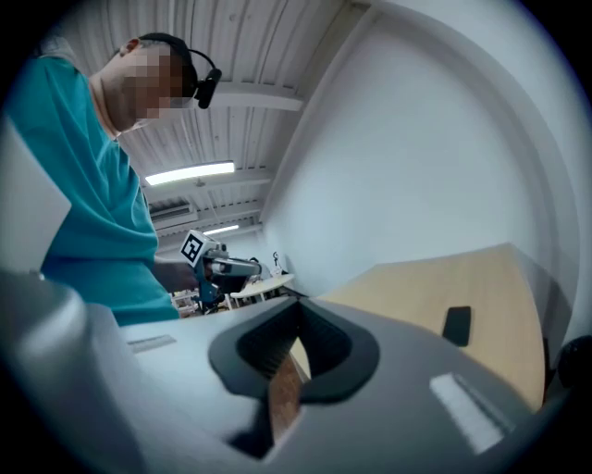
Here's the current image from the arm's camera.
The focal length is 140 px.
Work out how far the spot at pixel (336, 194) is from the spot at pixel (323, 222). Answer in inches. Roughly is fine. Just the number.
17
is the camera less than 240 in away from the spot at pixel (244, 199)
yes
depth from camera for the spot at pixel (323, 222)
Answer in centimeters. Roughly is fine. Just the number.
173
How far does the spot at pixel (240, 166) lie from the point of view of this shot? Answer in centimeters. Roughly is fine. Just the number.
239
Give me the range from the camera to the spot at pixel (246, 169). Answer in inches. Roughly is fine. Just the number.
99
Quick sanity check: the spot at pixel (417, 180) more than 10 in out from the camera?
yes
